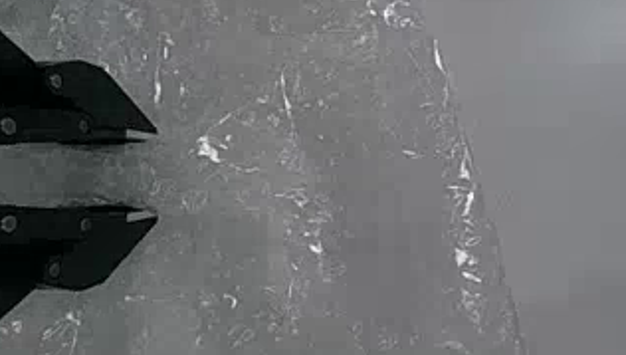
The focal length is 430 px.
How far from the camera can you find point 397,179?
7.44 inches

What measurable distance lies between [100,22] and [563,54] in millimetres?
227

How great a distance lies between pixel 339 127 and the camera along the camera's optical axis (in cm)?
18.7

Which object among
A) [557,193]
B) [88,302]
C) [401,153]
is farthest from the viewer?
[557,193]

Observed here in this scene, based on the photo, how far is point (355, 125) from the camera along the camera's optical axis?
0.188 meters

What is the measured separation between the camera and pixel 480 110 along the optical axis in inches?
8.32

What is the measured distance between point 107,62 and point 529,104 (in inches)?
7.86

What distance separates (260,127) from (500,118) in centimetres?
12.1

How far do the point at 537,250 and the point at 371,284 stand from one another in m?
0.092

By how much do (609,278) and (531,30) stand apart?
0.137m

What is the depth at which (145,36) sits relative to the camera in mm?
177

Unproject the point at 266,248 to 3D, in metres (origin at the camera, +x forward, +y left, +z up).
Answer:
(0.181, 0.019, -0.030)

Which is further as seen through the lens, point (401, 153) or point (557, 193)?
point (557, 193)

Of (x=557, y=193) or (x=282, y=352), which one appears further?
(x=557, y=193)

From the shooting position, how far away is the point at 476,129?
0.210 m

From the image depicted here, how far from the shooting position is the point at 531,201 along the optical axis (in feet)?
0.699

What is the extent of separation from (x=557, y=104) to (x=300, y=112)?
0.459 ft

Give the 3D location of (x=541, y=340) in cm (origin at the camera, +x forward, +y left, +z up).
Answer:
(20.7, -11.3, -8.0)

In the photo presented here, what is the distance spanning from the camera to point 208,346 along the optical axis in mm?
173

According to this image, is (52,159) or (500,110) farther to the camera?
(500,110)

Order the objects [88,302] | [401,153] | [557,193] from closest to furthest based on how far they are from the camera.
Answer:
[88,302] → [401,153] → [557,193]

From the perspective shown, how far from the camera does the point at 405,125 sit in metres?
0.190

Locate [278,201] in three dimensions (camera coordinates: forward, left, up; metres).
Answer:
(0.184, 0.015, -0.010)
